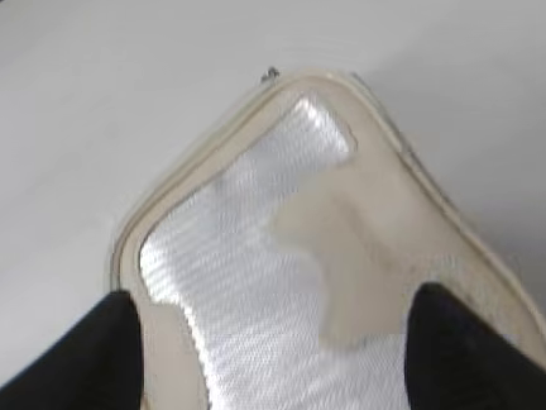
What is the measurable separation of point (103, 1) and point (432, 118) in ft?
1.14

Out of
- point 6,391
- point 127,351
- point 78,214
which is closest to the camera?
point 6,391

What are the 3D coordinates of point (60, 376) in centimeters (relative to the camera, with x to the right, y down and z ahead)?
(-3.0, 2.4, 8.7)

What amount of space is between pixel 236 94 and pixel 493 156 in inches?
7.43

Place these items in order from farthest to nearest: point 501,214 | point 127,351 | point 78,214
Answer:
point 78,214, point 501,214, point 127,351

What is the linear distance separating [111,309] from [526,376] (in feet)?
0.22

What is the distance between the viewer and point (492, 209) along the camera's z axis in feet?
1.08

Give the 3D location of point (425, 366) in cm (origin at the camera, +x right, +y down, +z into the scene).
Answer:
(2.6, 2.8, 10.8)

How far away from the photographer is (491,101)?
36.1cm

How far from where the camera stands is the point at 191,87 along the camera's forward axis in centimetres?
47.1

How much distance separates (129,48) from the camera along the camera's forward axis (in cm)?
52.3

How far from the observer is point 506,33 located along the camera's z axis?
379 mm

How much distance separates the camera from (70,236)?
44.7cm

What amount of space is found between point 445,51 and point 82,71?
30.6cm

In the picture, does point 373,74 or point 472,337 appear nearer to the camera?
point 472,337

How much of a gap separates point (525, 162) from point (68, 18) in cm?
43.5

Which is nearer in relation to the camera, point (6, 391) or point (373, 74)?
point (6, 391)

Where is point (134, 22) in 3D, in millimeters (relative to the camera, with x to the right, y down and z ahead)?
(-119, -157, 538)

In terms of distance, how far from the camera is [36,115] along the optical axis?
1.743ft

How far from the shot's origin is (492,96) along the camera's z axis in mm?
362

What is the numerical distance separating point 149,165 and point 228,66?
94 millimetres

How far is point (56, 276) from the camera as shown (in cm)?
43.4
